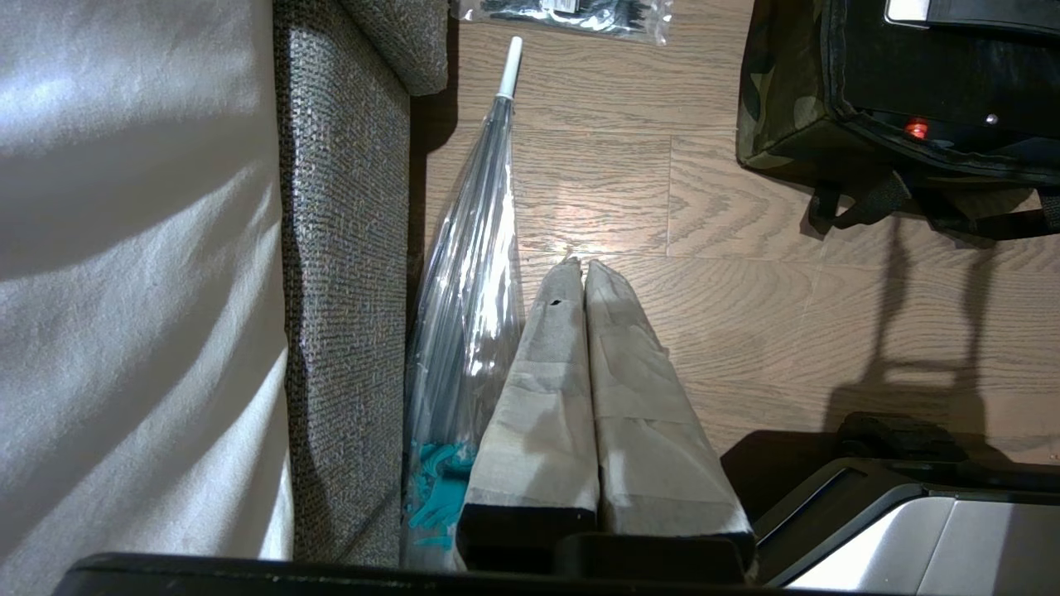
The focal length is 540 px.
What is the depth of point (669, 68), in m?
0.587
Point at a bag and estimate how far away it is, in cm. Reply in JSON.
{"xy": [899, 89], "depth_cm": 42.7}
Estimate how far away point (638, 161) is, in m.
0.590
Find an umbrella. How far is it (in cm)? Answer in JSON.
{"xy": [465, 332], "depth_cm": 54.1}
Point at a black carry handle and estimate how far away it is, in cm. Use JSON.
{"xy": [1024, 224], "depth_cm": 50.3}
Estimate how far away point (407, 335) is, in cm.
56.7
